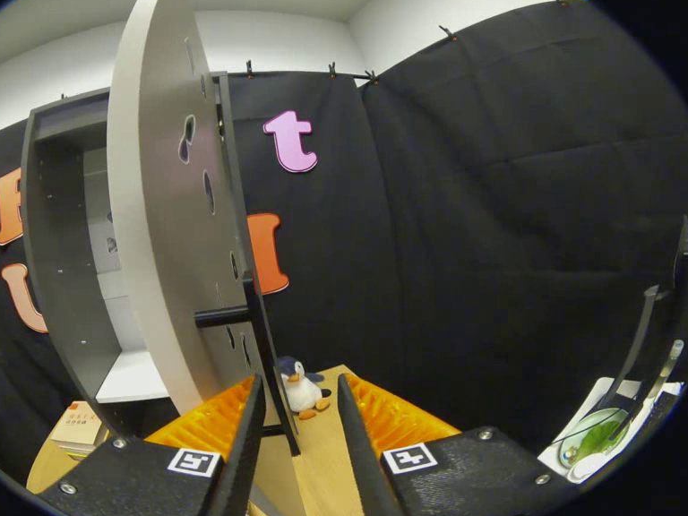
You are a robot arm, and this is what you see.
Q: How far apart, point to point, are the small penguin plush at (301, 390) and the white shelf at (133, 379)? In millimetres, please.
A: About 426 millimetres, straight-line.
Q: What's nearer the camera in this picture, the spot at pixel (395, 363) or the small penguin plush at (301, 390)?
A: The small penguin plush at (301, 390) is the nearer one.
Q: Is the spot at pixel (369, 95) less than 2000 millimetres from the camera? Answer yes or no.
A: yes
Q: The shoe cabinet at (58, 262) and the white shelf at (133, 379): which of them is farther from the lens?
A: The white shelf is the farther one.
